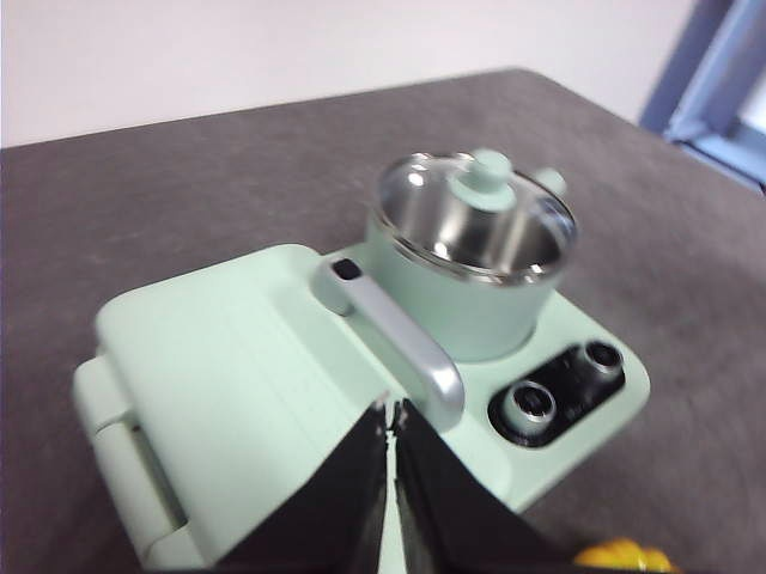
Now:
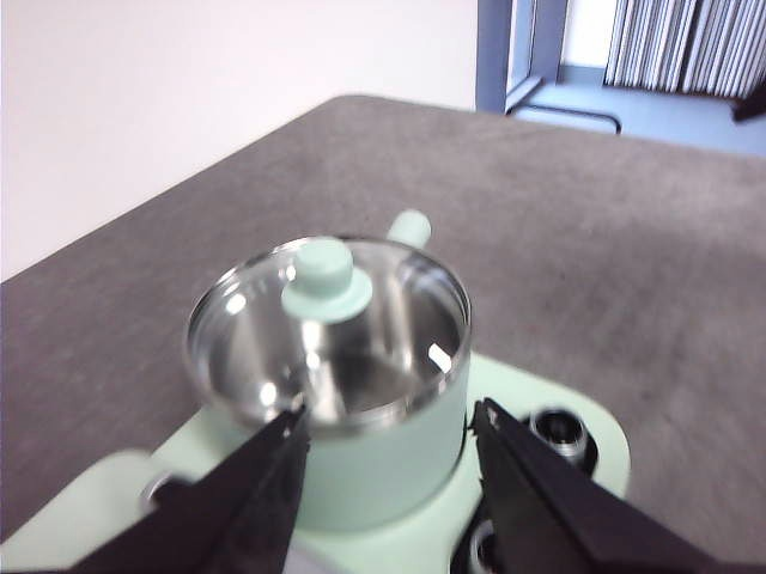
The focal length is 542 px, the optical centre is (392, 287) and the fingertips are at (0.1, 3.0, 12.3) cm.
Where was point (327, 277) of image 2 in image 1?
[488, 177]
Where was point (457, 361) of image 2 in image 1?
[548, 271]
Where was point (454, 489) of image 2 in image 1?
[508, 362]
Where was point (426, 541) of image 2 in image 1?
[479, 379]
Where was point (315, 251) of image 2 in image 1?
[488, 157]
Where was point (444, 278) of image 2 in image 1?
[566, 222]
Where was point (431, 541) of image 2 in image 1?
[482, 380]
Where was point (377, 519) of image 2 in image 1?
[451, 352]
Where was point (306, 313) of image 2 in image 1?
[464, 197]
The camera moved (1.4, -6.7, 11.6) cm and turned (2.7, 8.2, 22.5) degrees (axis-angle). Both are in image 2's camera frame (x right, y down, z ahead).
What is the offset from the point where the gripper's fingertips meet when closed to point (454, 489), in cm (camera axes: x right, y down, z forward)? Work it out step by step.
Match in image 1: (508, 362)
Lens distortion: small
With the camera's turn undone = (508, 362) rotated by (-2.7, -8.2, -22.5) degrees = (455, 351)
Disparity in y = 351 - 489 = -138 px
Pixels from centre = 351 - 287 = 64 px
Depth = (focal length * move down - pixels from centre * move ahead) / disparity = (542 * (-6.7) - 64 * 11.6) / (-138) = (-3631.4 - 742.4) / (-138) = -4373.8 / (-138) = 31.7 cm
Right of the camera = (x - centre x) * depth / focal length = (454 - 392) * 31.7 / 542 = 3.6 cm
Down from the camera = (y - centre y) * depth / focal length = (489 - 287) * 31.7 / 542 = 11.8 cm
Offset = (right, down, depth) - fingertips = (3.6, 11.8, 31.7) - (0.1, 3.0, 12.3) = (3.5, 8.8, 19.4) cm
Between the fingers? no
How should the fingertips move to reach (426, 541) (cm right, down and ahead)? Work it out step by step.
Match in image 1: (479, 379)
Lens distortion: small
With the camera's turn undone = (479, 379) rotated by (-2.7, -8.2, -22.5) degrees = (436, 378)
Disparity in y = 378 - 541 = -163 px
Pixels from centre = 378 - 287 = 91 px
Depth = (focal length * move down - pixels from centre * move ahead) / disparity = (542 * (-6.7) - 91 * 11.6) / (-163) = (-3631.4 - 1055.6) / (-163) = -4687 / (-163) = 28.8 cm
Right of the camera = (x - centre x) * depth / focal length = (426 - 392) * 28.8 / 542 = 1.8 cm
Down from the camera = (y - centre y) * depth / focal length = (541 - 287) * 28.8 / 542 = 13.5 cm
Offset = (right, down, depth) - fingertips = (1.8, 13.5, 28.8) - (0.1, 3.0, 12.3) = (1.7, 10.5, 16.5) cm
Between the fingers? no
